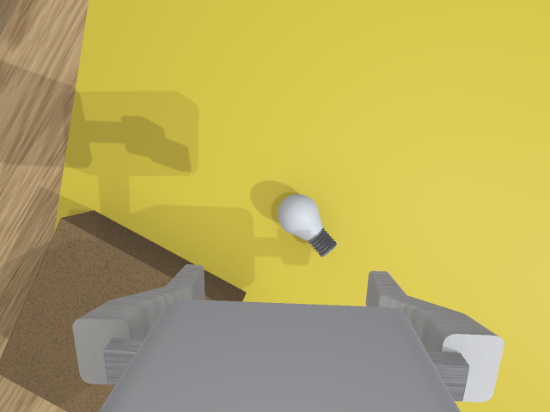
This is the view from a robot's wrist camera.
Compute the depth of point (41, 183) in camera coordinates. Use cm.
I'd estimate 25.0 cm.
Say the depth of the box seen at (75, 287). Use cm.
21.8 cm.
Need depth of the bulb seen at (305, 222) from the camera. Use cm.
It's about 21.2 cm away.
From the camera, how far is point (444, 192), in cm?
Point (444, 192) sits about 22.7 cm away.
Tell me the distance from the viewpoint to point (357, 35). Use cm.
Close to 22.0 cm.
